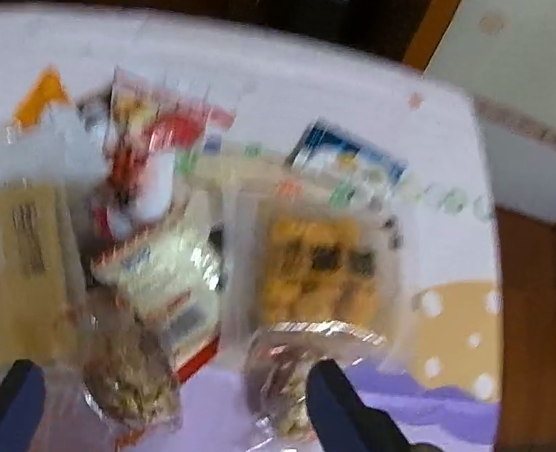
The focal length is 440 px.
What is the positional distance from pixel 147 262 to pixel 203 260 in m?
0.032

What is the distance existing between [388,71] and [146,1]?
133.3 cm

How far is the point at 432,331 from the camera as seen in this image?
280 mm

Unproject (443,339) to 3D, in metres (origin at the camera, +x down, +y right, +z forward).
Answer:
(0.074, 0.117, 0.279)

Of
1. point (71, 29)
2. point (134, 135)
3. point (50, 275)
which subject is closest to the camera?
point (50, 275)

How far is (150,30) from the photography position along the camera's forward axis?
0.356 meters

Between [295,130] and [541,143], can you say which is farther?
[541,143]

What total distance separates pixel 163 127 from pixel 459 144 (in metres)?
0.263

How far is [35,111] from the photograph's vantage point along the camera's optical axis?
0.274 metres

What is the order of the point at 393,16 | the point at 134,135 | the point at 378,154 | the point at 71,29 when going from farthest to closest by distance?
the point at 393,16 → the point at 71,29 → the point at 378,154 → the point at 134,135

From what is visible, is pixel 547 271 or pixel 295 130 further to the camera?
pixel 547 271

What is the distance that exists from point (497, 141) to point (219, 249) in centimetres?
96.8

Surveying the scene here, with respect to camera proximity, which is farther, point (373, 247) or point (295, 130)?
point (295, 130)

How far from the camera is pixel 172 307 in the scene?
0.230 metres

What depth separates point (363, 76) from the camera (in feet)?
1.238

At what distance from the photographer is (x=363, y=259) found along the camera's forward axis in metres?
0.241

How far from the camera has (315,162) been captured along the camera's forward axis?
0.980 ft

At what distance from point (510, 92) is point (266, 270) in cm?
86.9

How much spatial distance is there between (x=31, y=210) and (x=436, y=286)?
26.6 cm

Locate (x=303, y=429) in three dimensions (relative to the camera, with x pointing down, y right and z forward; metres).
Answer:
(0.105, 0.017, 0.213)

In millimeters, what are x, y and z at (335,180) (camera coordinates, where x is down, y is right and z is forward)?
(-31, 40, 299)

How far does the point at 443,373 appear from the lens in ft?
0.881

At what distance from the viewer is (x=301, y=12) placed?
98.1 cm
